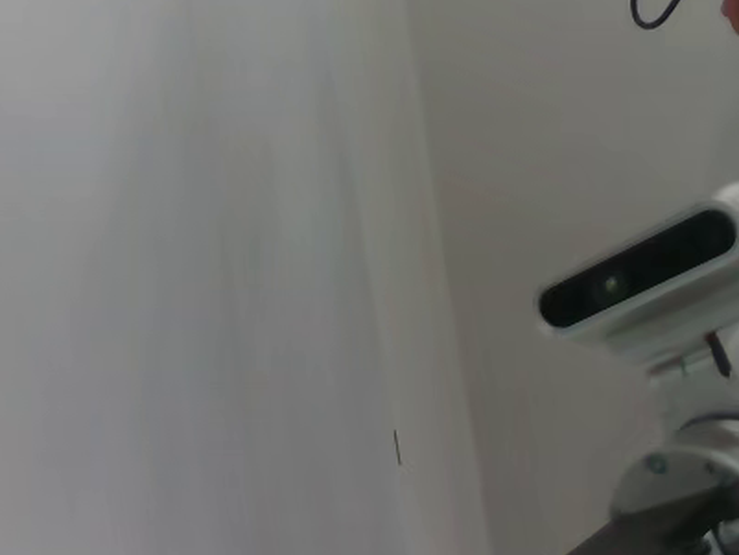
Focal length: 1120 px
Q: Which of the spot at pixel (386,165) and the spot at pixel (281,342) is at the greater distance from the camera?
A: the spot at pixel (386,165)
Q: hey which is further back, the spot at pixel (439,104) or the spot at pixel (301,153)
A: the spot at pixel (439,104)
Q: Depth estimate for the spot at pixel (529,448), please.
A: 1.63 m
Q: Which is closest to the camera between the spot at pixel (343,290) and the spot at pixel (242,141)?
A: the spot at pixel (242,141)
